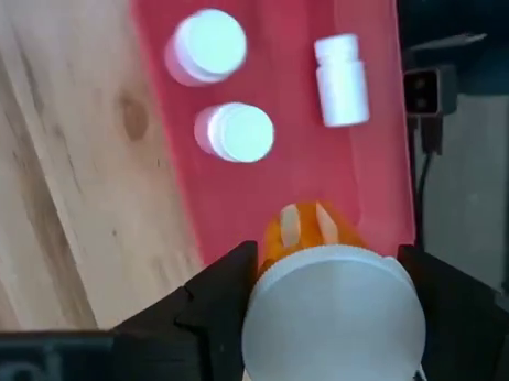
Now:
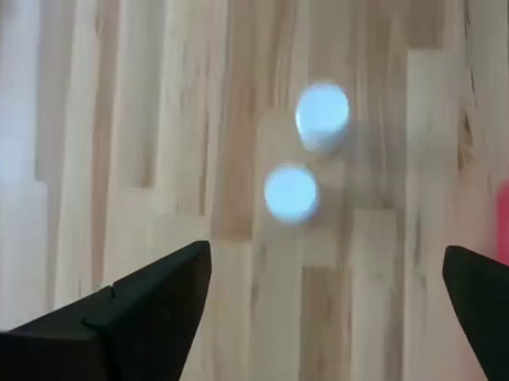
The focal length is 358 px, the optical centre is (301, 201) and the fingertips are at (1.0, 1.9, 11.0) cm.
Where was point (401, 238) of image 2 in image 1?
[4, 81]
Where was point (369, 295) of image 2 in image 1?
out of view
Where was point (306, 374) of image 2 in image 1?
out of view
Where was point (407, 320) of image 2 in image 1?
[55, 196]
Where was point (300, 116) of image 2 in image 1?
out of view
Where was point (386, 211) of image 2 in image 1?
out of view
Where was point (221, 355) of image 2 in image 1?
out of view
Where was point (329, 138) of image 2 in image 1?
out of view
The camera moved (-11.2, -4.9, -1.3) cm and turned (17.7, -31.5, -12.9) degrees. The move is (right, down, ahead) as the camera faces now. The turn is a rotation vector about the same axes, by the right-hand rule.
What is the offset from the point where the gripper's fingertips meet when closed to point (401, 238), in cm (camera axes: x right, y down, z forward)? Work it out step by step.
Match in image 1: (4, 81)
Lens distortion: small
Without the rotation = (4, 81) rotated by (-17.7, 31.5, 12.9) degrees = (270, 182)
Parallax in x = 270 - 401 = -131 px
Pixels from centre = 270 - 301 = -31 px
Depth = (focal length * move right - pixels from centre * move ahead) / parallax = (358 * (-11.2) - (-31) * (-1.3)) / (-131) = (-4009.6 - 40.3) / (-131) = -4049.9 / (-131) = 30.9 cm
Right of the camera = (x - centre x) * depth / focal length = (401 - 301) * 30.9 / 358 = 8.6 cm
Down from the camera = (y - centre y) * depth / focal length = (238 - 201) * 30.9 / 358 = 3.2 cm
From the fingertips = (right, down, depth) - fingertips = (8.6, 3.2, 30.9) - (1.0, 1.9, 11.0) = (7.6, 1.3, 19.9) cm
Would closing now pinch that exact spot? no
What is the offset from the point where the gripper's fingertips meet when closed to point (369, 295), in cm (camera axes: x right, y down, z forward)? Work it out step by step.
Match in image 1: out of view, so can't triangulate
Estimated depth: about 30.6 cm
Right of the camera = (x - centre x) * depth / focal length = (369 - 301) * 30.6 / 358 = 5.8 cm
Down from the camera = (y - centre y) * depth / focal length = (295 - 201) * 30.6 / 358 = 8.0 cm
From the fingertips = (right, down, depth) - fingertips = (5.8, 8.0, 30.6) - (1.0, 1.9, 11.0) = (4.8, 6.1, 19.6) cm
Would closing now pinch that exact spot? no
